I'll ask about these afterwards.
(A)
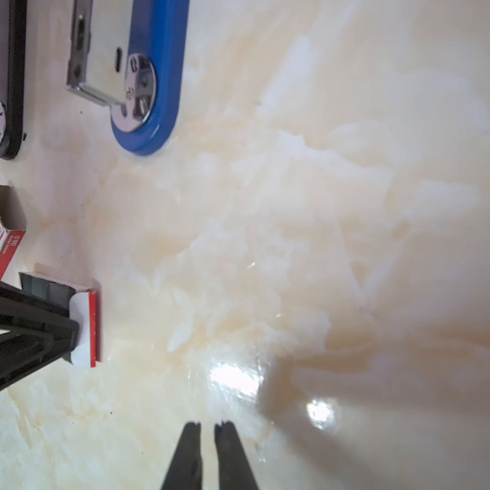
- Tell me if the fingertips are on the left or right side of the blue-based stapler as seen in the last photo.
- right
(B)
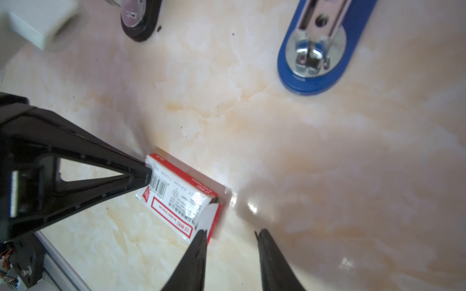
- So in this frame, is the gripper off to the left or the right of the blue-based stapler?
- left
